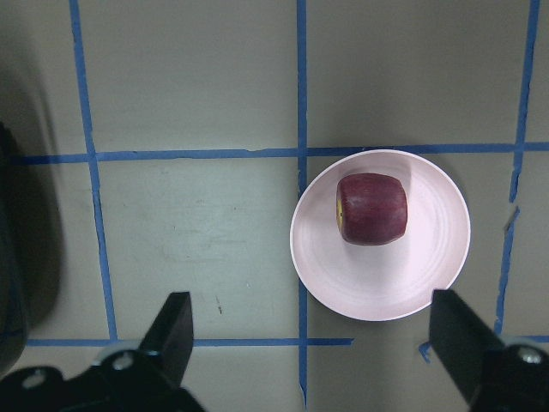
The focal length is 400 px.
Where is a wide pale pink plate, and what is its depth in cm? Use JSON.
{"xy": [386, 282], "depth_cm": 48.1}
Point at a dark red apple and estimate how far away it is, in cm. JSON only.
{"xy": [372, 206], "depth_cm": 38.3}
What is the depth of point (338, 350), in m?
0.508
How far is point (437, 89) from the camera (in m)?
0.432
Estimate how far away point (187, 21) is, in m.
0.422
